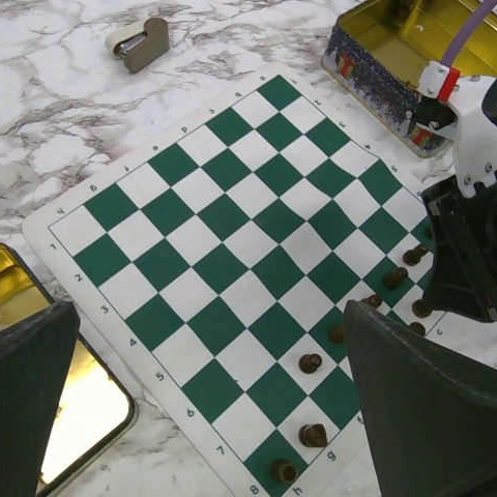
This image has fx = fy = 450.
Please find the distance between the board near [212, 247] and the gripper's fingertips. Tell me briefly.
The distance separating the board from the fingertips is 26.0cm.

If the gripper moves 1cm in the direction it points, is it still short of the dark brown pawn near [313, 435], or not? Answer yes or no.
yes

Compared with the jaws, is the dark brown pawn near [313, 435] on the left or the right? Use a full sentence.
The dark brown pawn near [313, 435] is positioned to the gripper's right.

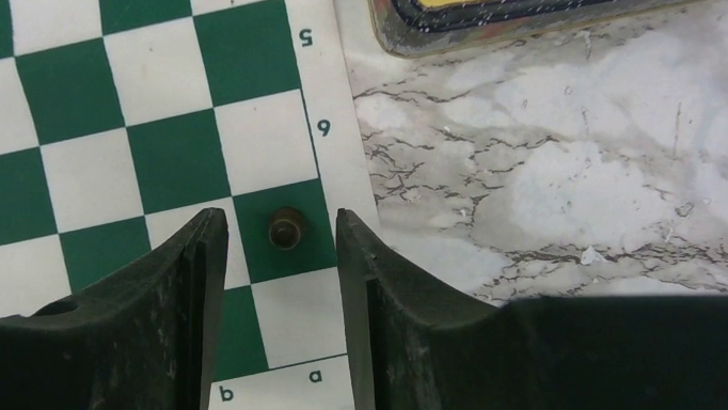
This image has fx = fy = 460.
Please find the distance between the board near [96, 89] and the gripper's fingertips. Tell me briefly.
The distance separating the board from the fingertips is 9.9cm.

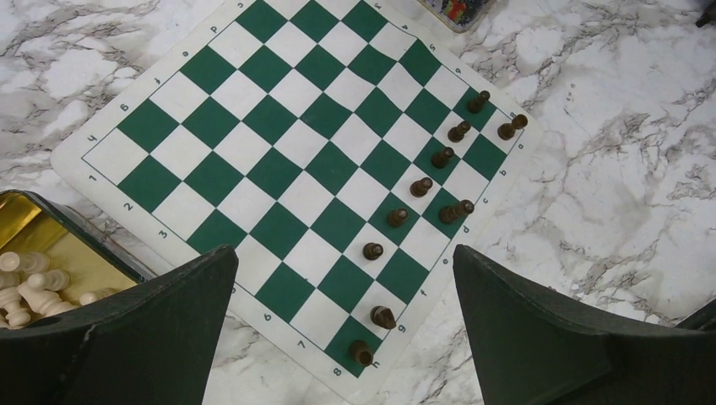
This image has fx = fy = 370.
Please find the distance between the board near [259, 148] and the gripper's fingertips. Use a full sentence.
The distance separating the board near [259, 148] from the fingertips is 21.3cm.

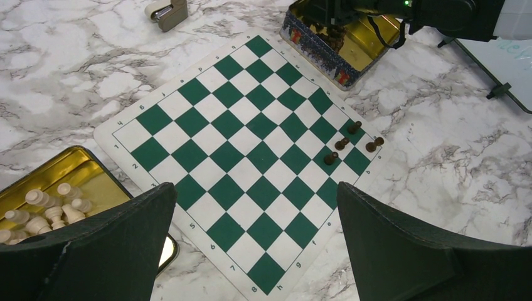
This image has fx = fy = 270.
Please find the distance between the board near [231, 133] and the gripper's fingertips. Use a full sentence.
The distance separating the board near [231, 133] from the fingertips is 26.7cm.

